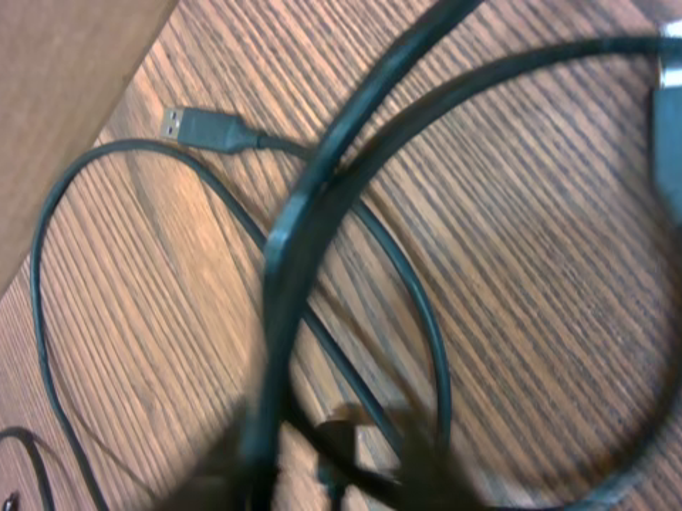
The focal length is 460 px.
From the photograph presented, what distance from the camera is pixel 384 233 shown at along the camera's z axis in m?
0.137

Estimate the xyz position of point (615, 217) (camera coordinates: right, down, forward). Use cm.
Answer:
(6.5, -0.9, 10.9)

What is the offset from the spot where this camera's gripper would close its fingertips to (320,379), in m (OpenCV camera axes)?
(-0.005, 0.008, 0.063)

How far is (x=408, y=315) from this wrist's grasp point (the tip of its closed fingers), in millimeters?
52

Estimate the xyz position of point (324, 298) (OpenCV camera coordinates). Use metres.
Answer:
(-0.006, 0.014, 0.154)

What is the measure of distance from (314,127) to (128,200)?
0.105 m

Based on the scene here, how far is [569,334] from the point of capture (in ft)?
0.383

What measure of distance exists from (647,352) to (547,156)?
0.052 metres

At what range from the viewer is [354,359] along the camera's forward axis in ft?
0.492

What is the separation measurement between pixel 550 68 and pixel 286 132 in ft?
0.271

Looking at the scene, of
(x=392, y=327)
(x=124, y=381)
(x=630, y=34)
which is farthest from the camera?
(x=124, y=381)

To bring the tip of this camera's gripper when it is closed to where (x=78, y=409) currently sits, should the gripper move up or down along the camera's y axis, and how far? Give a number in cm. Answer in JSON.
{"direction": "down", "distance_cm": 4.8}

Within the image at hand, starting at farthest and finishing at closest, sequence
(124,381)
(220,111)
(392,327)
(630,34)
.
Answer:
1. (124,381)
2. (220,111)
3. (392,327)
4. (630,34)

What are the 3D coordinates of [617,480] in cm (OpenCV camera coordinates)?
(6.8, 5.5, 11.4)

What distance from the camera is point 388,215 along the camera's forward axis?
0.140 meters

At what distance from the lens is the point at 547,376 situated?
4.72 inches

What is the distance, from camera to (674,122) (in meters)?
0.100

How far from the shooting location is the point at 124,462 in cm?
22.5

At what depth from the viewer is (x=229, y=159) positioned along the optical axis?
0.172 metres

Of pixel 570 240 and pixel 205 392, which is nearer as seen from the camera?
pixel 570 240

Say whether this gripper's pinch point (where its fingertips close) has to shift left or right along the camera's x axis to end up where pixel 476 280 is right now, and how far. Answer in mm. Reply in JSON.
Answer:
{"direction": "right", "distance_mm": 39}

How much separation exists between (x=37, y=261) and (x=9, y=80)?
118 mm

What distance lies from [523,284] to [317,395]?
7.9 cm

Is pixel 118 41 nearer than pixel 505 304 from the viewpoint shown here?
No

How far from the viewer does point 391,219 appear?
0.140m

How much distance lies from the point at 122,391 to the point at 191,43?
0.161m

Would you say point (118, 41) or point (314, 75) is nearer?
point (314, 75)
